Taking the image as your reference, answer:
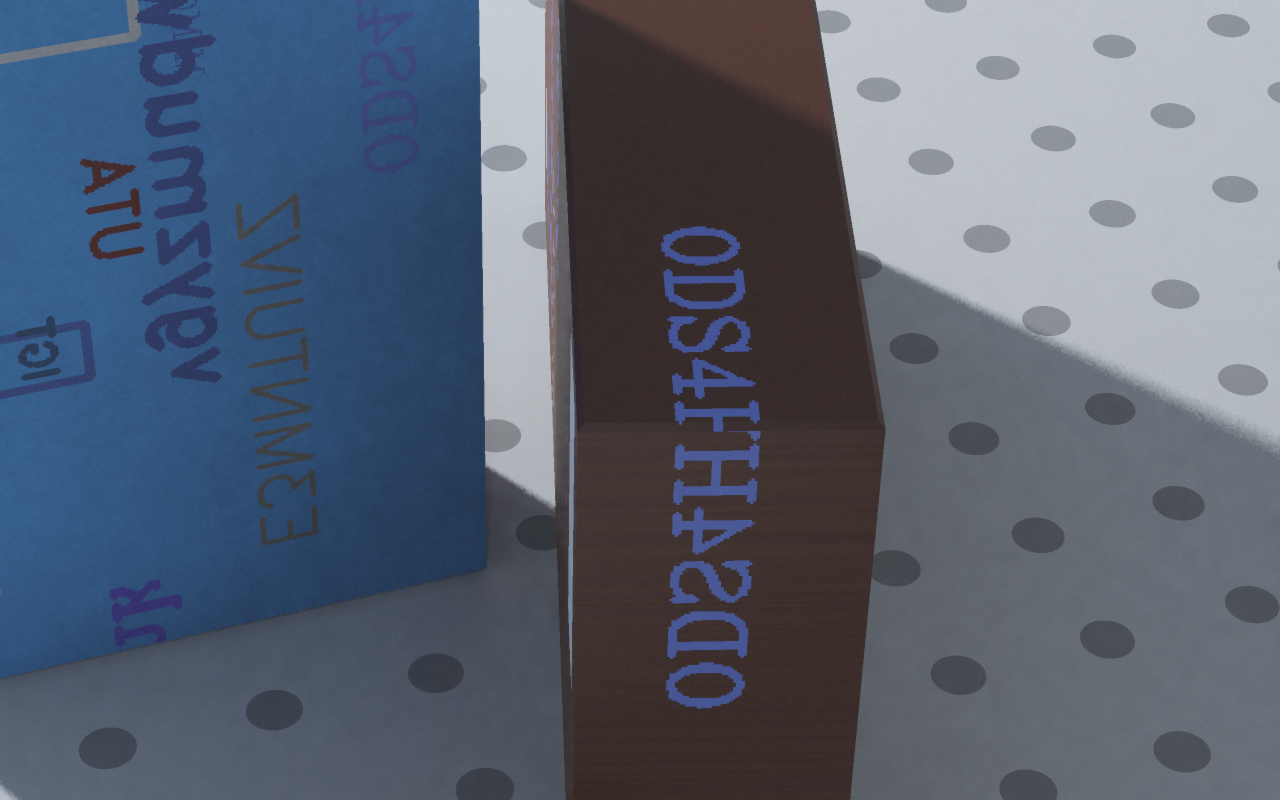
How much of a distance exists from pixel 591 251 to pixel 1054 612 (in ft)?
0.414

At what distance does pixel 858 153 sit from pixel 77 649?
7.29 inches

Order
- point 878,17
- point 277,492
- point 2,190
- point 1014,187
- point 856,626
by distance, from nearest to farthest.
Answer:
point 856,626, point 2,190, point 277,492, point 1014,187, point 878,17

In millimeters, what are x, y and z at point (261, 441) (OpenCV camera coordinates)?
(-55, 6, 446)

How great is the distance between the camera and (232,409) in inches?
17.34

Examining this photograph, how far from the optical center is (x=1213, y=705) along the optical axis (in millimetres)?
459

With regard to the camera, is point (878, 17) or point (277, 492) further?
point (878, 17)

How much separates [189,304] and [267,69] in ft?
0.127

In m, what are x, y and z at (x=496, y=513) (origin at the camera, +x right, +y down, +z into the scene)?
(-0.023, 0.018, 0.489)

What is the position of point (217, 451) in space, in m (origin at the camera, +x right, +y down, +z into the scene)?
(-0.061, 0.007, 0.444)

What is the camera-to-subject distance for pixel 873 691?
0.460 meters

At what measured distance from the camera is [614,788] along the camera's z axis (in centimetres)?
39.6

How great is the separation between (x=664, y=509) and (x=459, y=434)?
9.8 centimetres

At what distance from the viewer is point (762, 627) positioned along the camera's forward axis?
378 mm

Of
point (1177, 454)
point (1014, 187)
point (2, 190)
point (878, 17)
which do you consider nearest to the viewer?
point (2, 190)

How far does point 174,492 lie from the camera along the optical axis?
446 millimetres

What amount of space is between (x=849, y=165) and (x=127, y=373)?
179mm

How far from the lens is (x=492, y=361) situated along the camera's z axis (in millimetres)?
518

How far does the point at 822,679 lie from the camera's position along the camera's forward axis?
0.384 metres

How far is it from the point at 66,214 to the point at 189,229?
0.057ft

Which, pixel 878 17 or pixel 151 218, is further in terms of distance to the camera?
pixel 878 17

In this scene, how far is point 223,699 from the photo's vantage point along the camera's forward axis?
45.6 centimetres
